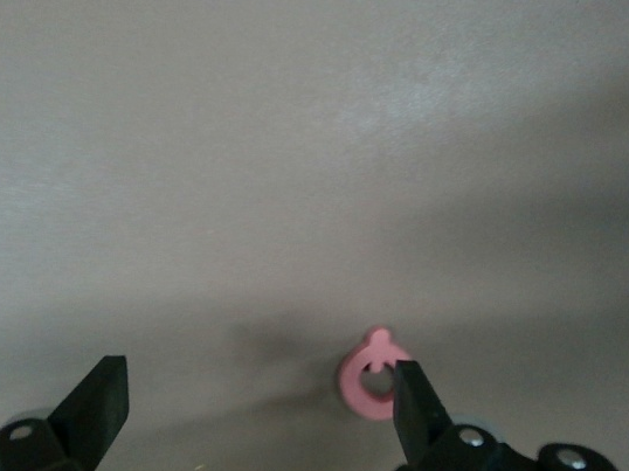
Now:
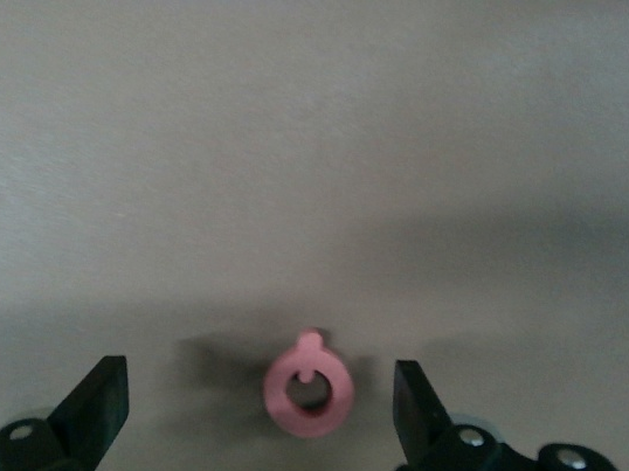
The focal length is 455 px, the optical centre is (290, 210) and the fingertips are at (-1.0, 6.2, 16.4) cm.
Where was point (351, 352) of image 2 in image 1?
[413, 344]
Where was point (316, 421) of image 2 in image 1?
[386, 405]
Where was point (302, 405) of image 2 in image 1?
[374, 392]
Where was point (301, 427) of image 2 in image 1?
[373, 411]
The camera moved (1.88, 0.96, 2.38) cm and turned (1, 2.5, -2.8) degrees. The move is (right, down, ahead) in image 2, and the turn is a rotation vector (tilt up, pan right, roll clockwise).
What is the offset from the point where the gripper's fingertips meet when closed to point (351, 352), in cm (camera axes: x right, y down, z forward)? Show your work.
Same point in image 1: (413, 344)
Lens distortion: small
With the camera's turn undone = (413, 344) rotated by (-1, -2.5, 2.8) degrees = (386, 357)
Shift in x = 386 - 351 = 35 px
Pixels from centre = 386 - 290 = 96 px
Depth = (focal length × move right - pixels from centre × move ahead) / shift = (455 × 1.88 - 96 × 2.38) / 35 = (855.4 - 228.48) / 35 = 626.92 / 35 = 17.9 cm
Right of the camera = (x - centre x) × depth / focal length = (351 - 290) × 17.9 / 455 = 2.4 cm
Down from the camera = (y - centre y) × depth / focal length = (352 - 210) × 17.9 / 455 = 5.6 cm
From the fingertips = (right, down, depth) - fingertips = (2.4, 5.6, 17.9) - (-1.0, 6.2, 16.4) = (3.4, -0.6, 1.5) cm
Between the fingers? no
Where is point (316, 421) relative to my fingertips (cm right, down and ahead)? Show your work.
Same point in image 1: (386, 405)
Lens distortion: small
With the camera's turn undone = (386, 405) rotated by (-1, -2.5, 2.8) degrees = (356, 417)
Shift in x = 356 - 316 = 40 px
Pixels from centre = 356 - 290 = 66 px
Depth = (focal length × move right - pixels from centre × move ahead) / shift = (455 × 1.88 - 66 × 2.38) / 40 = (855.4 - 157.08) / 40 = 698.32 / 40 = 17.5 cm
Right of the camera = (x - centre x) × depth / focal length = (316 - 290) × 17.5 / 455 = 1.0 cm
Down from the camera = (y - centre y) × depth / focal length = (421 - 210) × 17.5 / 455 = 8.1 cm
From the fingertips = (right, down, depth) - fingertips = (1.0, 8.1, 17.5) - (-1.0, 6.2, 16.4) = (2.0, 1.9, 1.1) cm
Between the fingers? no
